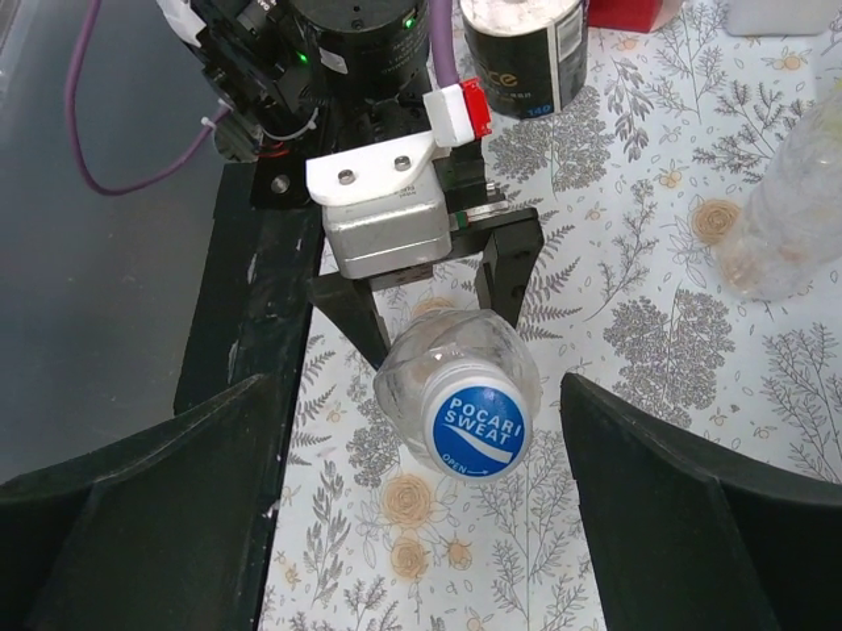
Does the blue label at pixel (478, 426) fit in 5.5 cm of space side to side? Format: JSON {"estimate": true}
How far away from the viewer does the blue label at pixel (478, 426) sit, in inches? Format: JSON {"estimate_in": 5.4}
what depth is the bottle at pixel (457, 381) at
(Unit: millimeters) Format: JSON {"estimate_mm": 138}
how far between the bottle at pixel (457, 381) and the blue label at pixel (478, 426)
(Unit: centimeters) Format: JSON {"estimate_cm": 1.3}
